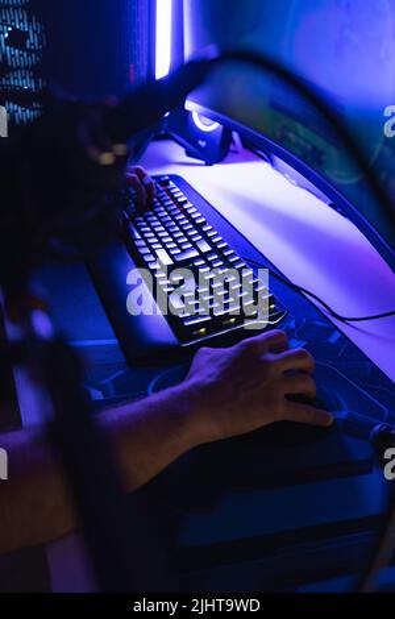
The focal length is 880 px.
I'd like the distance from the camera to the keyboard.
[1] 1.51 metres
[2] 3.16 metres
1
